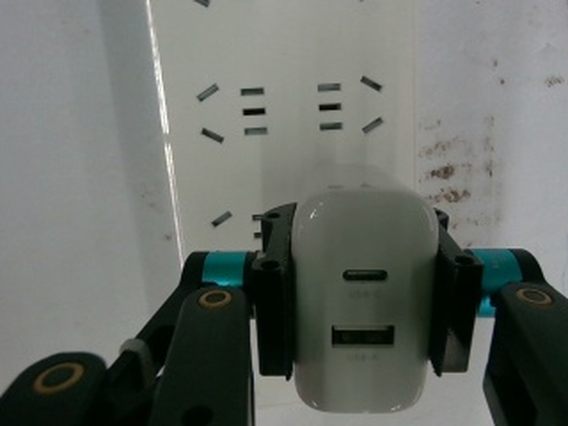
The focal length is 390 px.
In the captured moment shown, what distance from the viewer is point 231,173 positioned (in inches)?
5.19

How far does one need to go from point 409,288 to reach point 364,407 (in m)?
0.030

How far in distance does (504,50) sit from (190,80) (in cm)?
12.7

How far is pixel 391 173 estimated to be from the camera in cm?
13.3

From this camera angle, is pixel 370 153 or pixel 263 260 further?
pixel 370 153

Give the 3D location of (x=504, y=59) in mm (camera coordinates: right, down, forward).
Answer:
(92, -64, 153)

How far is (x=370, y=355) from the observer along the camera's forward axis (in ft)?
0.272

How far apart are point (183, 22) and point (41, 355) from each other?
152mm

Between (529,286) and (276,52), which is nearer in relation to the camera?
(529,286)

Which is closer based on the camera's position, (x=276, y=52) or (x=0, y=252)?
(x=276, y=52)

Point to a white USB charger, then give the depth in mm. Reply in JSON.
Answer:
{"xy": [364, 311], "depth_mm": 81}

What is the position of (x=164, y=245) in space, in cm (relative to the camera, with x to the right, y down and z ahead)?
(-5.0, 1.4, 16.6)

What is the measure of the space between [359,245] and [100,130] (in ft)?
0.405

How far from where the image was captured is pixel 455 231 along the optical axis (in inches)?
6.59

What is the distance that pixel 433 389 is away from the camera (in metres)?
0.183

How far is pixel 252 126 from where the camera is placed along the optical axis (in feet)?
0.423

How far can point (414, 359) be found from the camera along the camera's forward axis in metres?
0.083

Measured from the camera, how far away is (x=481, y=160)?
0.530 ft
